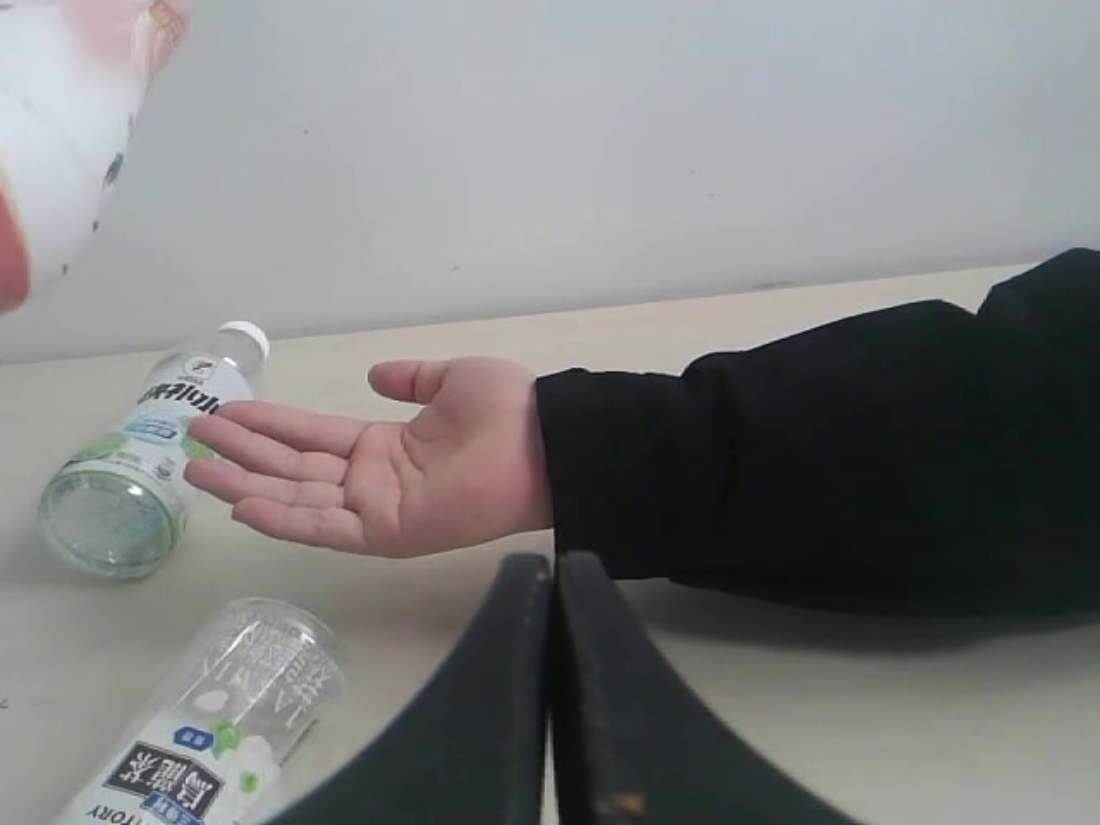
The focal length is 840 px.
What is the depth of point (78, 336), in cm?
71.2
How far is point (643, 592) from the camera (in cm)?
38.9
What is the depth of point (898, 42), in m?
0.58
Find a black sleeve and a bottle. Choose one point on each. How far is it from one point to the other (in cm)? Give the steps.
Black sleeve: pixel (896, 459), depth ≈ 28.5 cm
Bottle: pixel (196, 760), depth ≈ 27.1 cm
Difference in the image plane ≈ 24.6 cm
Depth difference = 28.5 − 27.1 = 1.4 cm
Distance = √(difference in the image plane² + depth difference²) = √(24.6² + 1.4²) = 24.6 cm
